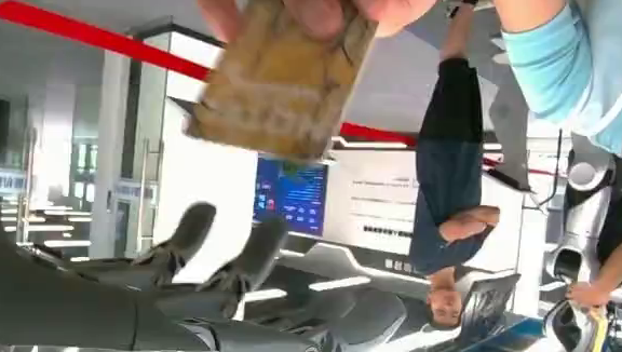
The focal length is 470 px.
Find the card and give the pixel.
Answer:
(280,80)

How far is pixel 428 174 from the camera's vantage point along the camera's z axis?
7.548 ft

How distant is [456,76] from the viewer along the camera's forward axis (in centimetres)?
231.7

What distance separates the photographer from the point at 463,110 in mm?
2289

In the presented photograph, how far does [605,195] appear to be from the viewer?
4.424 ft

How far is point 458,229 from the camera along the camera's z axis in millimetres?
2273
